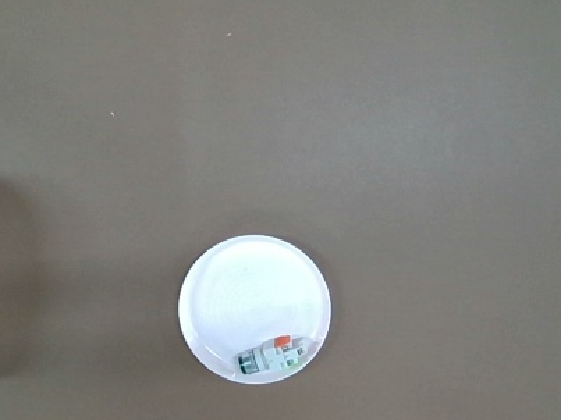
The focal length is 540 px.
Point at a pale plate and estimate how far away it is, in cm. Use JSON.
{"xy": [237, 288], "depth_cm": 66.5}
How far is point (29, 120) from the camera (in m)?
0.649
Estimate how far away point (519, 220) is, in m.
0.655
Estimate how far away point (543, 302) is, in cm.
66.6
